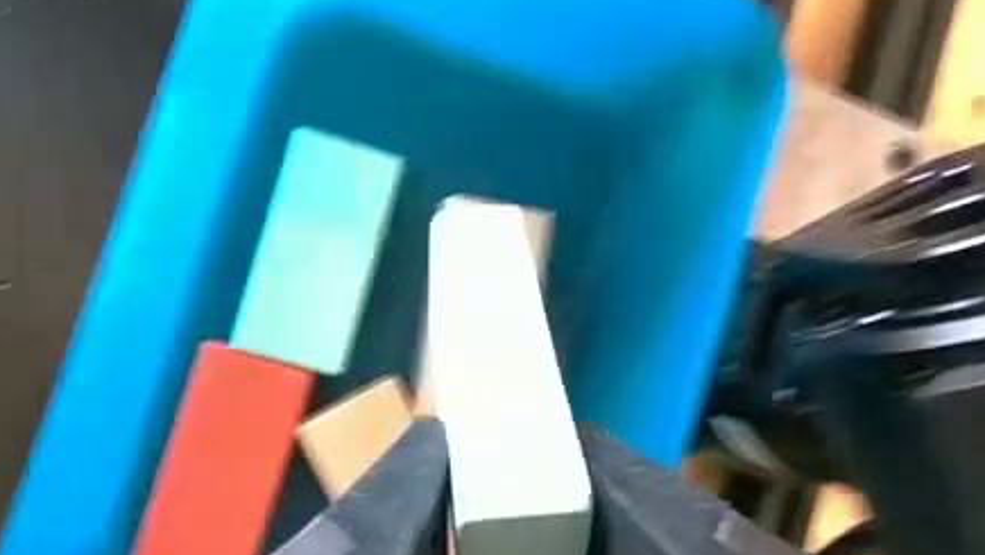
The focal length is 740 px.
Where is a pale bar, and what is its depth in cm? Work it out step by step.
Position in the image: (503, 413)
Opposite edges: (445, 428), (569, 412)
Apparent span = √((569 − 445)² + (428 − 412)²) = 125 px
True span ≈ 1.6 cm
Distance from the camera = focal length × true span ÷ apparent span = 740 × 1.6 ÷ 125 = 9.5 cm
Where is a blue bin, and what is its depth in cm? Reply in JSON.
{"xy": [180, 209], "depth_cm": 19.2}
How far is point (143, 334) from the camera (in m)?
0.193
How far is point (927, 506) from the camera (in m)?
0.099
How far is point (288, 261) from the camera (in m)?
0.203
